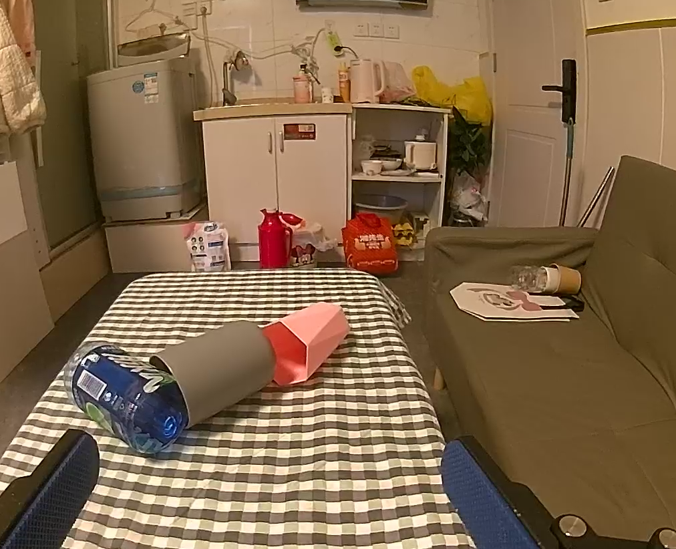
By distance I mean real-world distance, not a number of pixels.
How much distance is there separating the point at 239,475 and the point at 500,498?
0.854 feet

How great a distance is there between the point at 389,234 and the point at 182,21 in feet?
5.68

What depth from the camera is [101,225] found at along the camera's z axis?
1922mm

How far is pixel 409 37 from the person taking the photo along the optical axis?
2080 millimetres

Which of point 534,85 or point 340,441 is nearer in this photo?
point 340,441

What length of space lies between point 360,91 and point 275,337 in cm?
188.7

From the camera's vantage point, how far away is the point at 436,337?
106.5cm

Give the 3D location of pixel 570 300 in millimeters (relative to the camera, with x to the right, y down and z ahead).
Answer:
(684, 59, 1066)

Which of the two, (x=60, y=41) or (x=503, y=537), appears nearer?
(x=503, y=537)

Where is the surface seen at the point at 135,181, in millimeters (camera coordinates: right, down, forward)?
(-980, -485, 1831)

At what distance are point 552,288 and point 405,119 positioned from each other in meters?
1.32

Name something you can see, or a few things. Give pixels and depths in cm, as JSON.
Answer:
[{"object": "blue bottle", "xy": [126, 399], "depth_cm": 27.3}, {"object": "gray cup", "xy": [223, 372], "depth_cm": 33.0}]

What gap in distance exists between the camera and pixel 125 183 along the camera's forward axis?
183.3 cm

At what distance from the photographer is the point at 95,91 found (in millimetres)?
1621

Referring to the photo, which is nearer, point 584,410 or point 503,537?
point 503,537

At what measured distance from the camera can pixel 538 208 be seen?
167.7cm

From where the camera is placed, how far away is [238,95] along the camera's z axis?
7.139ft

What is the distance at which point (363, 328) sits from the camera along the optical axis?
19.81 inches
